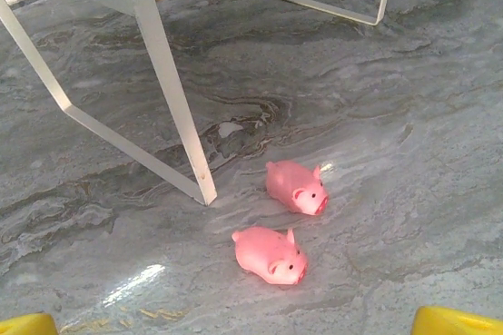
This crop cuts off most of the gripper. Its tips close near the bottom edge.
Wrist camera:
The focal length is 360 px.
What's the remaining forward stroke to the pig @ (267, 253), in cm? The pig @ (267, 253): 11.4 cm.
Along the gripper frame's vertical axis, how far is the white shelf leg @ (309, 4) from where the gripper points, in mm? Go 96 mm up.
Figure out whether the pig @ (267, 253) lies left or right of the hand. Right!
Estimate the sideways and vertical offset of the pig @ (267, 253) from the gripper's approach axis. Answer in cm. It's 2.3 cm to the right and 5.5 cm down in the gripper's frame.
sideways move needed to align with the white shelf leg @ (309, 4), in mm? Estimate: 93 mm to the right.
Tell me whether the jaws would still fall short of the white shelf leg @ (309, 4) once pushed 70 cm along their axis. No.
